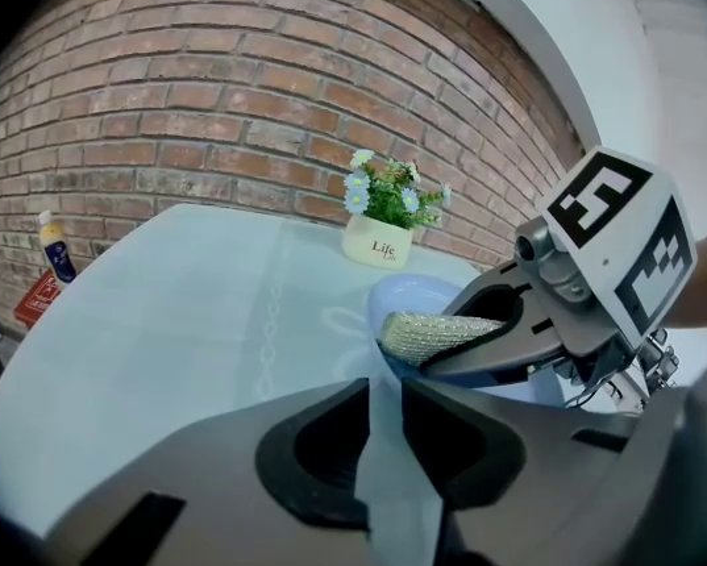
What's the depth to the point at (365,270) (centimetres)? The point at (365,270) sits about 31.0 centimetres away.
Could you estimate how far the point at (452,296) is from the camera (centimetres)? It's roughly 27.6 centimetres from the lens.
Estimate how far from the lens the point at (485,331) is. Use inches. The point at (485,331) sits about 4.5 inches away.
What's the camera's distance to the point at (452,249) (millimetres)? 578 millimetres from the camera.
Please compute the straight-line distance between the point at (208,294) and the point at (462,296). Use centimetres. Looks like 23.7 centimetres.
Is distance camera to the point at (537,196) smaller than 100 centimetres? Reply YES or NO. YES
